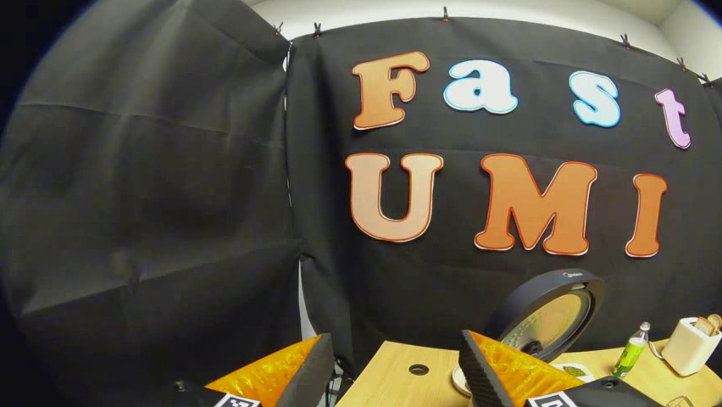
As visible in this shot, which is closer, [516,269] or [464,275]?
[516,269]

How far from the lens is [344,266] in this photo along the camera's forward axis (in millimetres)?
1046

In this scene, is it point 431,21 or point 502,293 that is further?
point 431,21

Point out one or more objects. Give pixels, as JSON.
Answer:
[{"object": "toaster", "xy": [690, 344]}, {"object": "green bottle", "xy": [631, 350]}]

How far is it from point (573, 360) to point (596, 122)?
0.884 m

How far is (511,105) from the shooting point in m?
0.706

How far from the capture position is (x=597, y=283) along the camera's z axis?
271 mm

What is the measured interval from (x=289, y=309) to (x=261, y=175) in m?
0.568

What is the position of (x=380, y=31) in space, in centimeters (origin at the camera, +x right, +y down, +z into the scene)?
(5.4, -78.9, 88.7)

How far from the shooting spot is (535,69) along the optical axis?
2.181 feet

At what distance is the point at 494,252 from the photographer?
0.725 meters

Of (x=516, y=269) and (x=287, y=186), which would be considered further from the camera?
(x=287, y=186)

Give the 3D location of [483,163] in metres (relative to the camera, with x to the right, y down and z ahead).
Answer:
(0.356, -0.140, 0.730)

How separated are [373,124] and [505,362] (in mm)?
890

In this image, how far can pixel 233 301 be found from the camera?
2.211 ft

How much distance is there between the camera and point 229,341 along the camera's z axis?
626mm

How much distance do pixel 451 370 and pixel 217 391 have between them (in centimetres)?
77.3

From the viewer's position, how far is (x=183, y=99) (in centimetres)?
54.5
